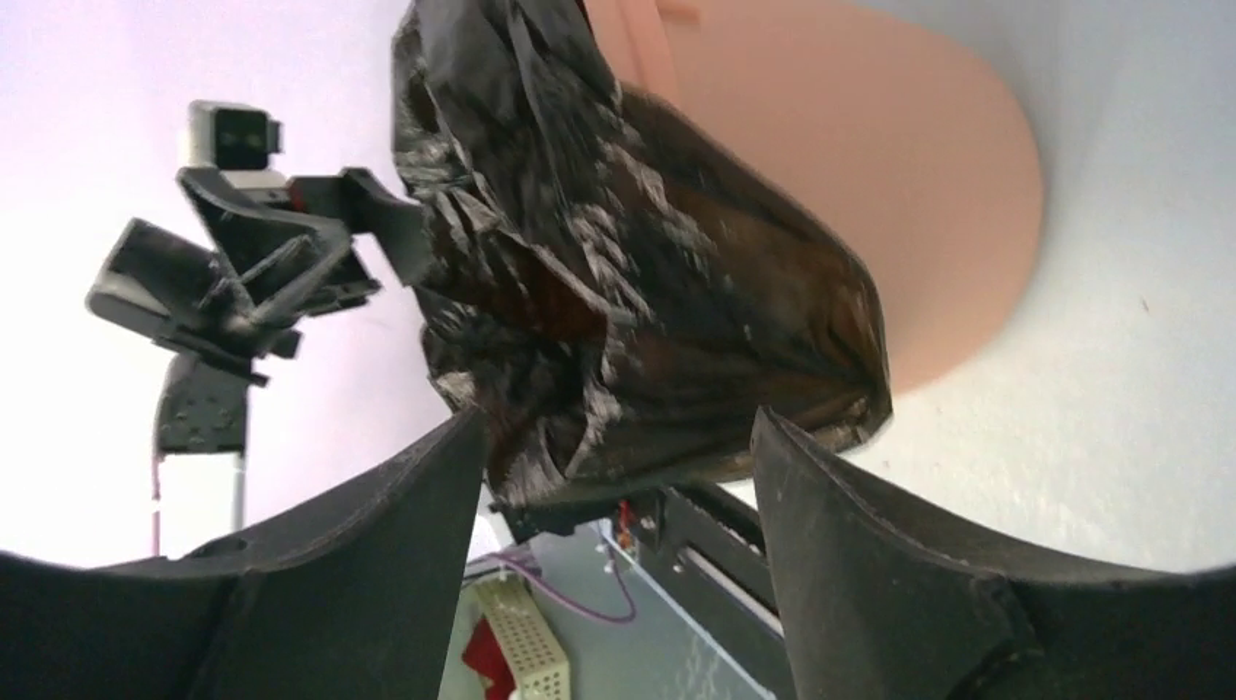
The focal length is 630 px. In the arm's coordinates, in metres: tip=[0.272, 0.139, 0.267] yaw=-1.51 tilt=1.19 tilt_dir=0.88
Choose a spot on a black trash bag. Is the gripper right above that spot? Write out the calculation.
Black trash bag: pixel (650, 305)
Spot straight below the gripper: (1135, 330)
Error right in the image ~ -0.023 m
Error up in the image ~ 0.023 m
Image right, in the arm's axes = (cos(yaw), sin(yaw)) = (cos(-1.51), sin(-1.51)) = (0.061, -0.998)
Image up, in the arm's axes = (-sin(yaw), cos(yaw)) = (0.998, 0.061)
Move = error right * image right + error up * image up = -0.023 * (0.061, -0.998) + 0.023 * (0.998, 0.061) = (0.022, 0.024) m
New position = tip + move = (0.272, 0.139) + (0.022, 0.024) = (0.294, 0.163) m
Length of the move = sqrt(0.022**2 + 0.024**2) = 0.033 m
Lined up (within 0.02 m)? 0.033 >= 0.02, so no
